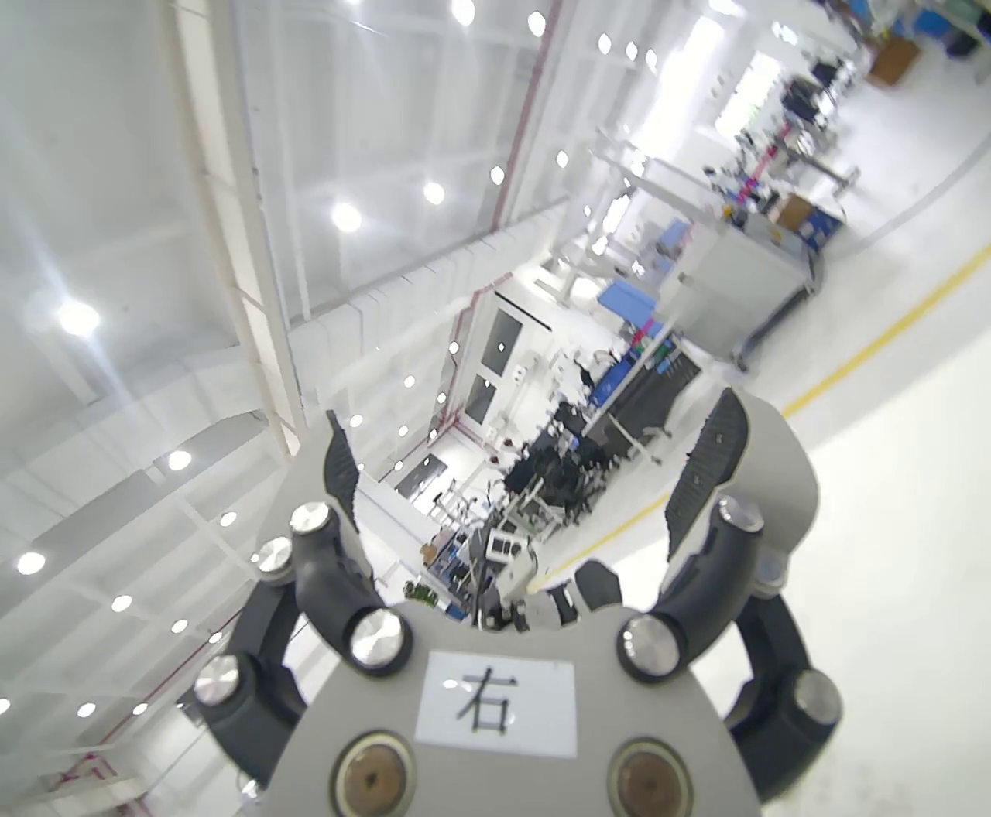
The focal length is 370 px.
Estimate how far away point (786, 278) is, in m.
2.686
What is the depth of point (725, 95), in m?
5.586
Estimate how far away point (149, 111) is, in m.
2.097
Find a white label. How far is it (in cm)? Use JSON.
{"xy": [480, 702], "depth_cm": 5.6}
